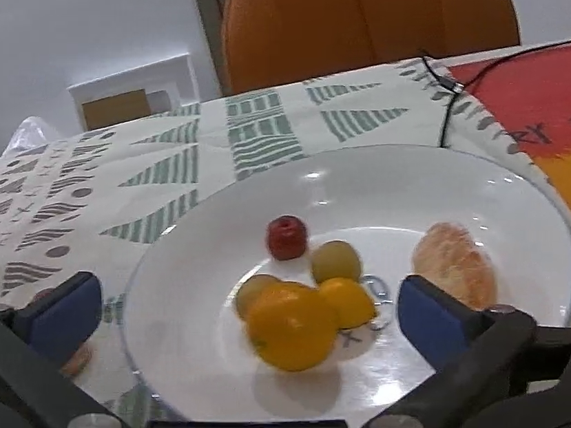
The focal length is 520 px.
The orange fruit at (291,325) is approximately 3.8 centimeters in width.
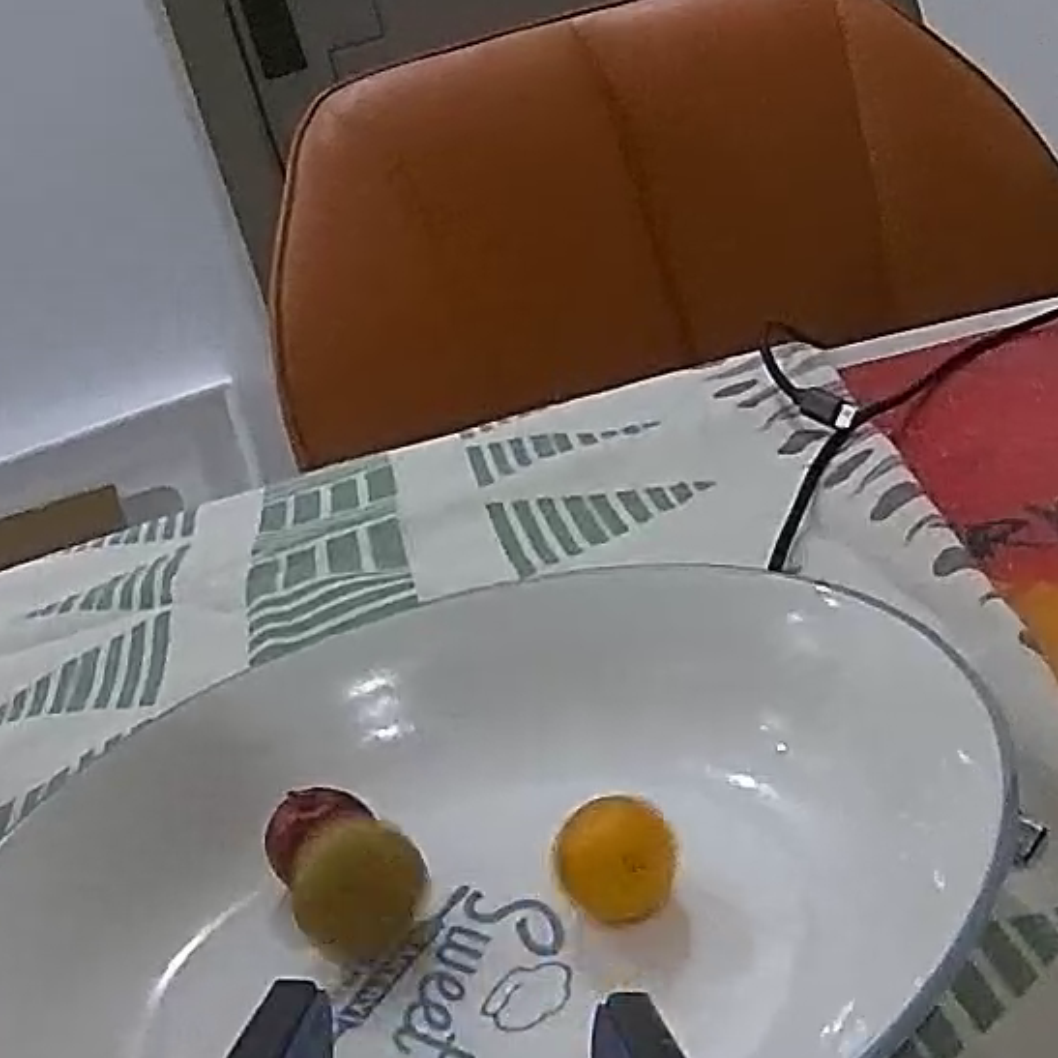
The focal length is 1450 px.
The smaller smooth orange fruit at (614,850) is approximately 2.2 centimeters in width.
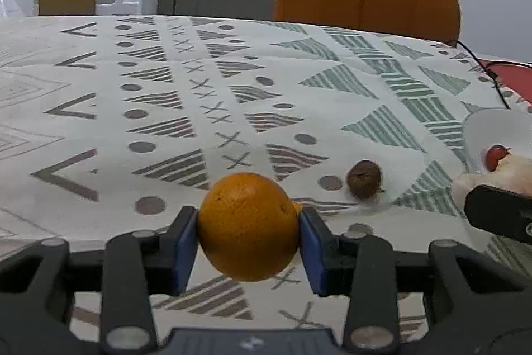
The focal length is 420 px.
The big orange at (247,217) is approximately 3.2 centimeters in width.
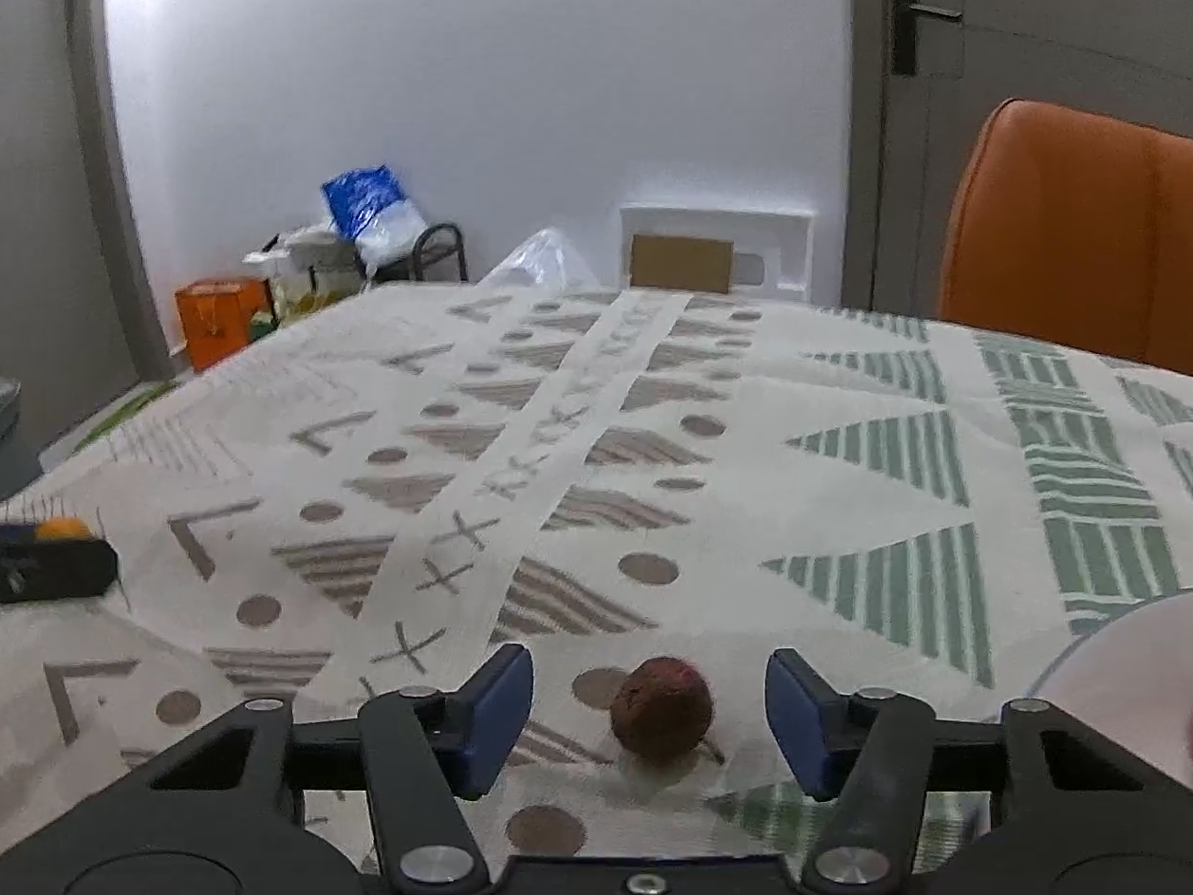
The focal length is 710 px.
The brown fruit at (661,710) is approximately 2.3 centimeters in width.
